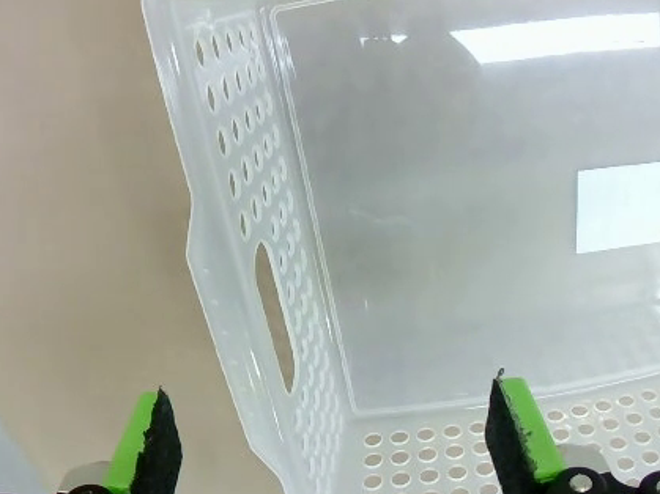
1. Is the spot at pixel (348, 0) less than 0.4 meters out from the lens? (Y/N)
Y.
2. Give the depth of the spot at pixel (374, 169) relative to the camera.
0.208 meters.
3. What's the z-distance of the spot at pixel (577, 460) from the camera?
0.103 meters.
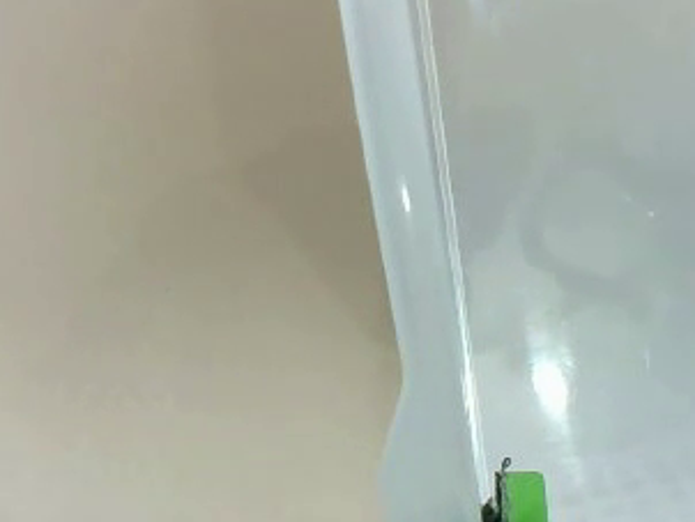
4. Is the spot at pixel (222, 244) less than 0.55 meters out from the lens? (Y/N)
Y.
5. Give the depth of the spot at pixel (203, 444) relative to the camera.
0.293 meters.
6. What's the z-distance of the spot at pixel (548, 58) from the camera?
0.171 meters.
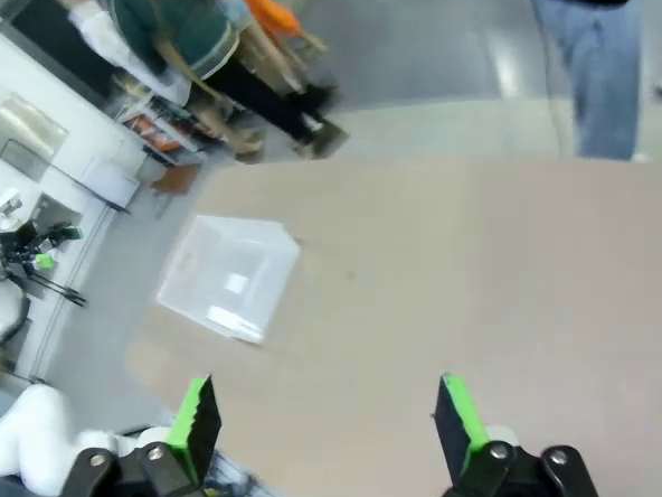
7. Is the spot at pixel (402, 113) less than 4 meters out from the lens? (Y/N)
Y.
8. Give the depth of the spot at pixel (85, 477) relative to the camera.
0.073 meters.
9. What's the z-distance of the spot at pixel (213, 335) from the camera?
0.770 meters.
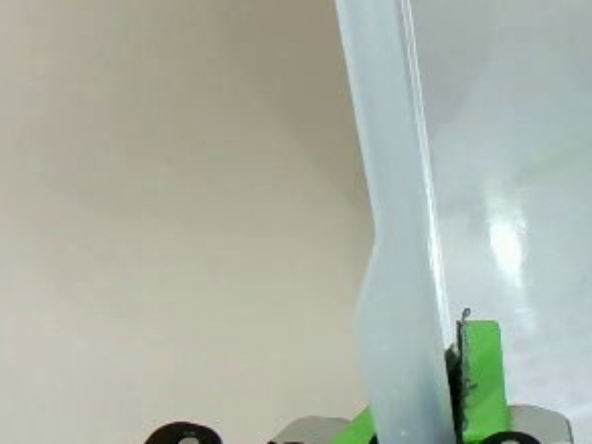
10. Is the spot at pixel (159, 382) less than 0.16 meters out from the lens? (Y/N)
N.
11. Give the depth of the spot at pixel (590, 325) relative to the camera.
0.227 meters.
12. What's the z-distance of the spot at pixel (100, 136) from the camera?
0.264 meters.
